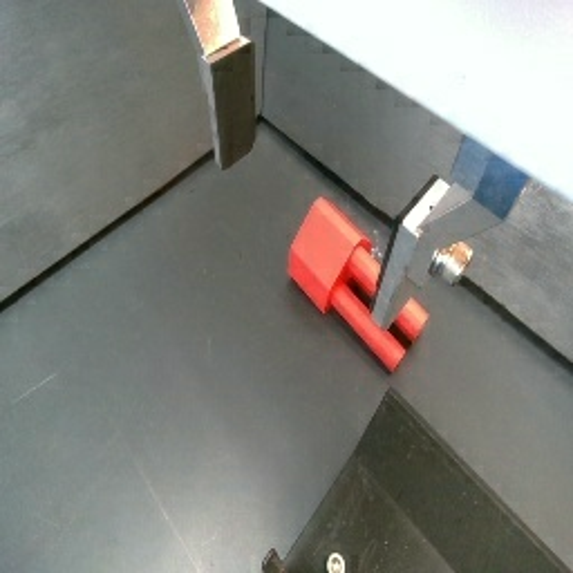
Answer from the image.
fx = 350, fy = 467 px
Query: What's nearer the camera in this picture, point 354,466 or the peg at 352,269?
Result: point 354,466
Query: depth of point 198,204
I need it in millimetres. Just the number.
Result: 334
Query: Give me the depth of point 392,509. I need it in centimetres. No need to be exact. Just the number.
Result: 21
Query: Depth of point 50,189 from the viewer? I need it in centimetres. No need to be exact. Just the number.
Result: 29
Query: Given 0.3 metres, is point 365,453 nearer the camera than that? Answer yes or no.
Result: yes
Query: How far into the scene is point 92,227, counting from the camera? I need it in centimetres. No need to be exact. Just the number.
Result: 31
